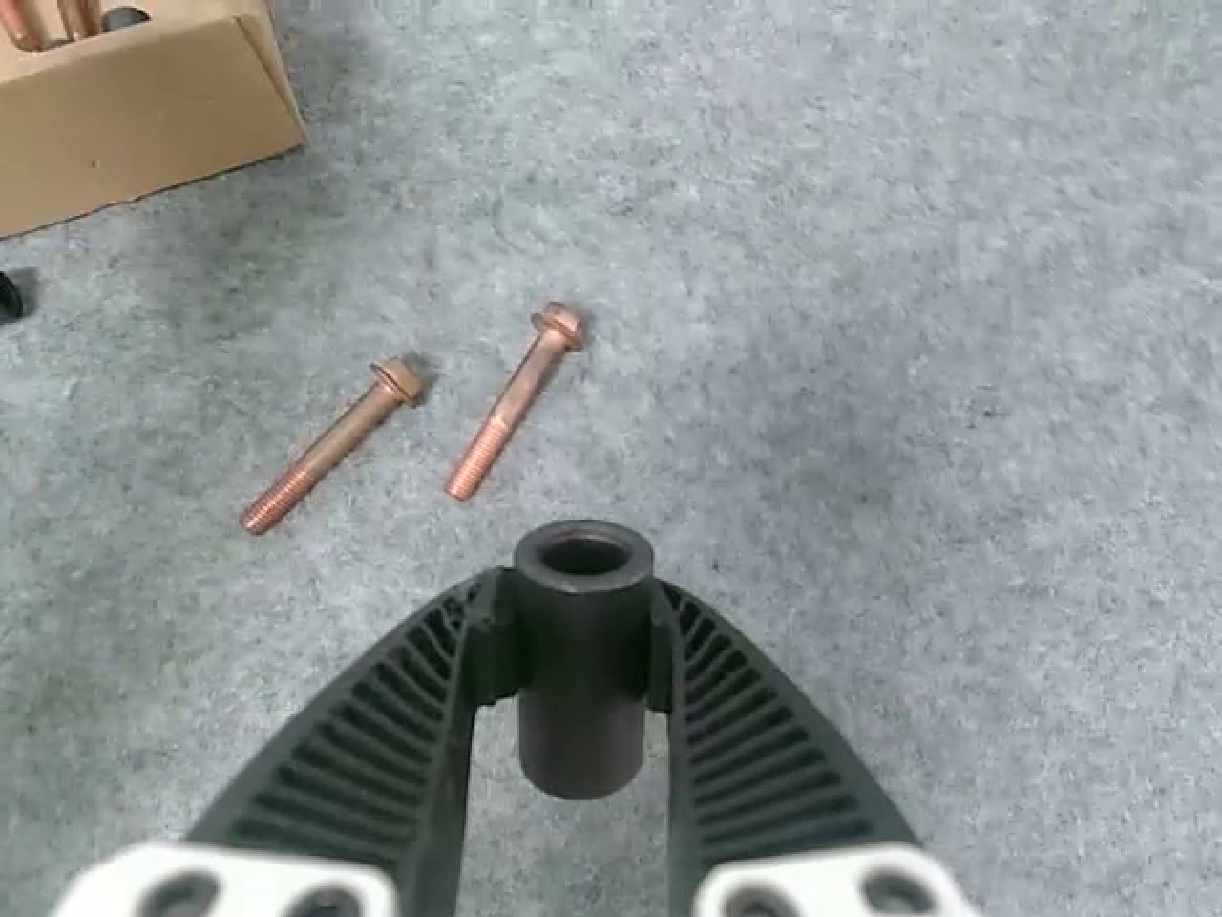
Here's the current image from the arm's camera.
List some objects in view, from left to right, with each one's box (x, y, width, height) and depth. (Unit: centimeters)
brown cardboard box: [0, 0, 306, 237]; 27.7 cm
black plastic part: [189, 522, 727, 395]; 8.5 cm
copper bolt: [241, 357, 183, 178]; 28.7 cm
copper bolt: [445, 302, 139, 199]; 29.4 cm

